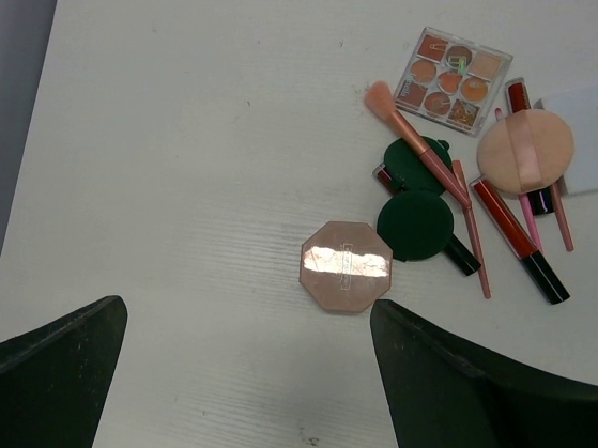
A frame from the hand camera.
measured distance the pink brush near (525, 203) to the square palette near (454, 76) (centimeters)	11
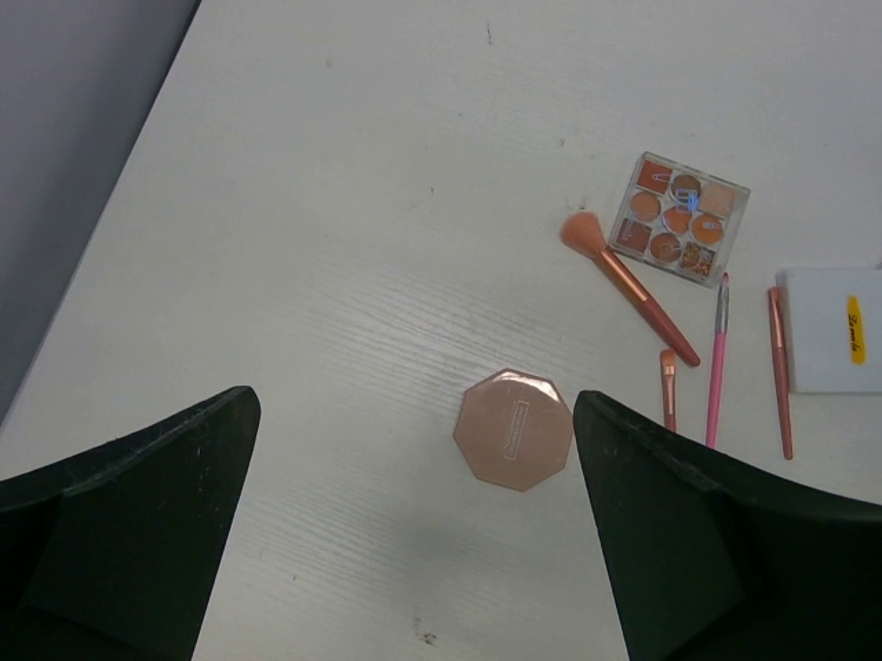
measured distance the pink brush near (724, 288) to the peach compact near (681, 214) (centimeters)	5
